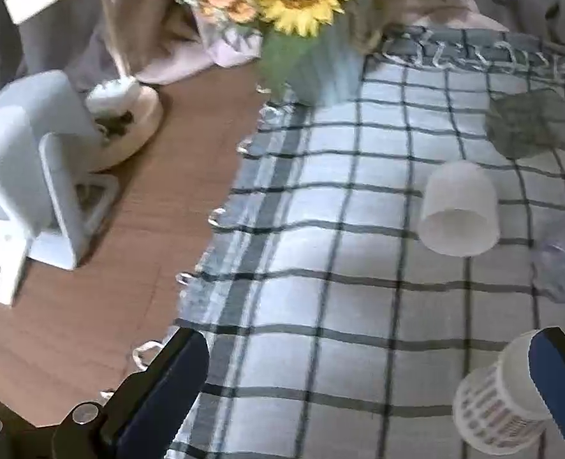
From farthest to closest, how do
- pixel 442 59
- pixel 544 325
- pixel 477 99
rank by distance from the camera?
pixel 442 59, pixel 477 99, pixel 544 325

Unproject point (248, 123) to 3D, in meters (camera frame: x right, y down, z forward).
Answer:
(-0.049, -0.140, 0.514)

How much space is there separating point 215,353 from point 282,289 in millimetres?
82

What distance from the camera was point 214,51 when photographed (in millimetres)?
631

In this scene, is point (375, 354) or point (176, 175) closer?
point (375, 354)

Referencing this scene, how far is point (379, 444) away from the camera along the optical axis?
24.2 centimetres

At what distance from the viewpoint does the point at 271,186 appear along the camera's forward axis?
421 mm

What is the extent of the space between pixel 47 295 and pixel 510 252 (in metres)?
0.502

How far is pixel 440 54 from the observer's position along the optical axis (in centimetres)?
50.8

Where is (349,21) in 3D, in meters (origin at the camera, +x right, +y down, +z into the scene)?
(0.065, -0.232, 0.388)

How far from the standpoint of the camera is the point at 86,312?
1.245 ft

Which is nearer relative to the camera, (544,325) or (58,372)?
(544,325)

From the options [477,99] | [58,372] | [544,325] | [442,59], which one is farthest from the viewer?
[442,59]

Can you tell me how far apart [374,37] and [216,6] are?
211 millimetres

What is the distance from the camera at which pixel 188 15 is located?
62.5 cm

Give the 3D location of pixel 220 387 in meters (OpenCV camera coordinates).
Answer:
(-0.054, 0.125, 0.297)

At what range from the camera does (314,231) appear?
0.370m

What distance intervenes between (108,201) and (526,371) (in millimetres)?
474

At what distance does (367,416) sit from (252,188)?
263mm

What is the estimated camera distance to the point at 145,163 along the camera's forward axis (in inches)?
20.14

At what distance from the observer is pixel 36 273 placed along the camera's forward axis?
0.432 m

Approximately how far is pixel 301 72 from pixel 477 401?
0.405 meters
